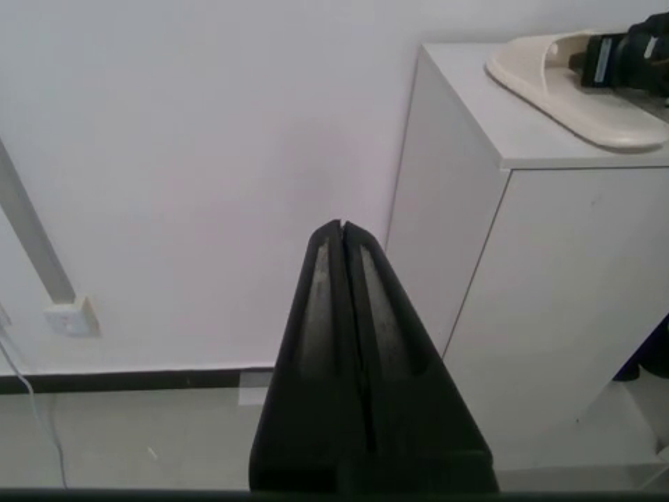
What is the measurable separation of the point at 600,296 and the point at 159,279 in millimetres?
698

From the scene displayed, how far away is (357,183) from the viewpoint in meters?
0.743

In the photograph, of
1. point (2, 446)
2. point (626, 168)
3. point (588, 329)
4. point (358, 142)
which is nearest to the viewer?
point (626, 168)

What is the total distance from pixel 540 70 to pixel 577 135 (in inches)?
3.13

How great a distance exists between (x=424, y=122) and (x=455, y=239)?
17.8 centimetres

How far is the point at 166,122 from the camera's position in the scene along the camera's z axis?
63.8 centimetres

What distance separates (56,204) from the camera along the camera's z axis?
2.287ft

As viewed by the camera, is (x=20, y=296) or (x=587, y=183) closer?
(x=587, y=183)

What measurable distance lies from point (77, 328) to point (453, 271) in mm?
736

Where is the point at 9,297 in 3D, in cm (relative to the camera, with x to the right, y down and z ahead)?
(-62.3, 8.9, 81.2)

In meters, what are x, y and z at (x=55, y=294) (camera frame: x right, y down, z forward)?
(-0.521, 0.081, 0.799)

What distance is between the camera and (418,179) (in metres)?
0.624

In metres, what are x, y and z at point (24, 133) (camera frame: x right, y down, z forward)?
(-0.448, -0.170, 0.618)

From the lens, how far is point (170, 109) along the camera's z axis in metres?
0.628

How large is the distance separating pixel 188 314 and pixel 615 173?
2.488ft

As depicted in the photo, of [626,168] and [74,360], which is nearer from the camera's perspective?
[626,168]

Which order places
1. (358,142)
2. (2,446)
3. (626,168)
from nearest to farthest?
(626,168), (358,142), (2,446)

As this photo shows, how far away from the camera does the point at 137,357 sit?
0.972 metres

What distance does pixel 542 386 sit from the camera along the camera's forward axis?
0.668 meters

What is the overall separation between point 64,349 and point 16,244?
0.980 ft

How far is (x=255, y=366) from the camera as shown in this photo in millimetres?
1038

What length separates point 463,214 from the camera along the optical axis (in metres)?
0.478

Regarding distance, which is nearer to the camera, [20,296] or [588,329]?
[588,329]
